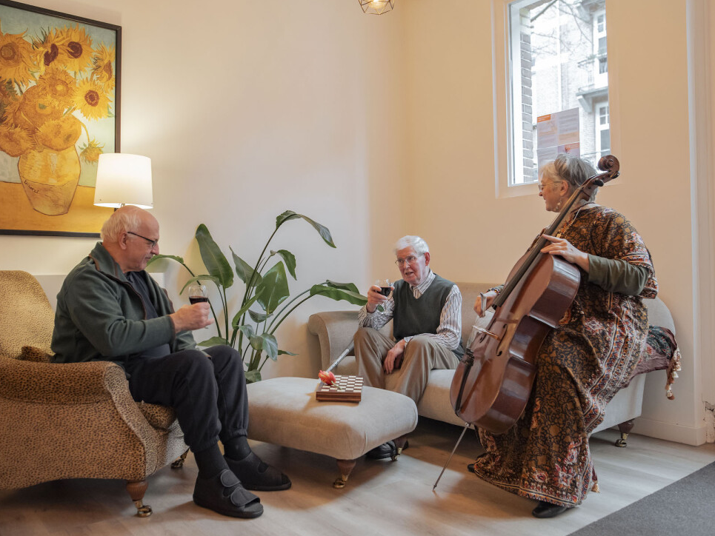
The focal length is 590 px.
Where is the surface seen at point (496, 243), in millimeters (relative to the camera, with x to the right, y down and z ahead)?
(931, -167, 3999)

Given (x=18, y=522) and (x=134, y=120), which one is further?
(x=134, y=120)

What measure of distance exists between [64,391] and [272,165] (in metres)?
2.24

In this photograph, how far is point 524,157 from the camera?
4.05 meters

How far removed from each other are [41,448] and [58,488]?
0.42 meters

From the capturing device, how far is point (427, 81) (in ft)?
14.9

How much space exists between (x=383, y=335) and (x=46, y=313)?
164 centimetres

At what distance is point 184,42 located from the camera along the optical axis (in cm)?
349

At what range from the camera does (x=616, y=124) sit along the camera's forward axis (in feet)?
11.2

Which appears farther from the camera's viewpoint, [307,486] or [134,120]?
[134,120]

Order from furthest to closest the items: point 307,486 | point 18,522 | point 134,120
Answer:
point 134,120 → point 307,486 → point 18,522

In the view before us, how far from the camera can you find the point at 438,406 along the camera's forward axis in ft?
9.52

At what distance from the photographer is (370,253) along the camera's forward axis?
4436 millimetres

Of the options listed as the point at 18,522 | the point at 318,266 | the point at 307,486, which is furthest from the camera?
the point at 318,266

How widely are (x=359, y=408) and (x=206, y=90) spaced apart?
2233mm

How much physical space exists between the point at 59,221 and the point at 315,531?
204cm

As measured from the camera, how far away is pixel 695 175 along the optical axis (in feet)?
10.2

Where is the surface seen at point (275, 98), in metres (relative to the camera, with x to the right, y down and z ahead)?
(-0.55, -1.13, 3.92)

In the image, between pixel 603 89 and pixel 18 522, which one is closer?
pixel 18 522

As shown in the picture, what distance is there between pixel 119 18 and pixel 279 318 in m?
2.02

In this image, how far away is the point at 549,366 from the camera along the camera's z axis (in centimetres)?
216

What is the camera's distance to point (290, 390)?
2.65 m

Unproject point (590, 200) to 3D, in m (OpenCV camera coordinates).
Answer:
(0.92, -0.27, 2.38)
